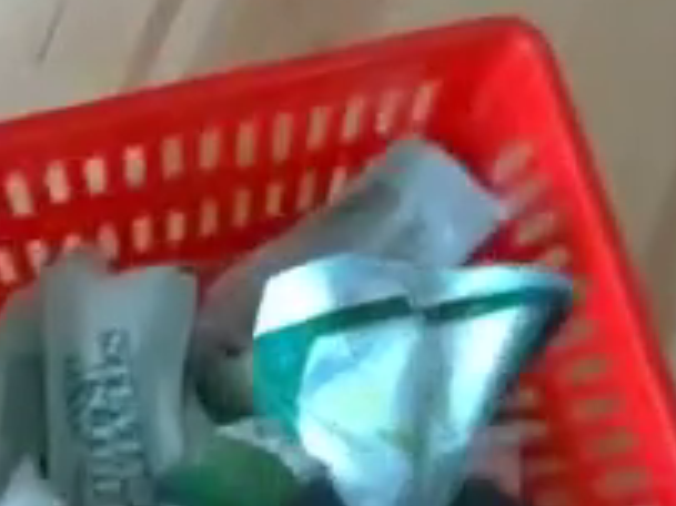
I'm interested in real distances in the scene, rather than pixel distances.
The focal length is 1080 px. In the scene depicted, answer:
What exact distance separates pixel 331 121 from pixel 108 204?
1.75 inches

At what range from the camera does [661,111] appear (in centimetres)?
26.4

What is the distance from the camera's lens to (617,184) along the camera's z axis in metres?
0.256

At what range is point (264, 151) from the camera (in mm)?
205

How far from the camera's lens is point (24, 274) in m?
0.211

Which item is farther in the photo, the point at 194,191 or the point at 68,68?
the point at 68,68

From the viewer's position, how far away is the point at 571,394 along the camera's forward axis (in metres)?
0.202

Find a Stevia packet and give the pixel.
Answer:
(387, 367)

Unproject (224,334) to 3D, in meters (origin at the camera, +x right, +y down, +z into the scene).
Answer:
(-0.022, 0.016, 0.212)

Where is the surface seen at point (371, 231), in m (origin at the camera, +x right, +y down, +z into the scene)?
(0.006, -0.004, 0.216)

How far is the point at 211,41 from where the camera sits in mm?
252

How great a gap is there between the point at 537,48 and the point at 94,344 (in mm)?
100

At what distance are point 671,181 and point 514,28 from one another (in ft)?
0.262

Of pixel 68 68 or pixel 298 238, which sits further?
pixel 68 68

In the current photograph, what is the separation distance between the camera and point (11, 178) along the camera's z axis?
186mm

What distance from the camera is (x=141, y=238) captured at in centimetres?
21.5

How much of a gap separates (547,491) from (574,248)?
0.053 meters
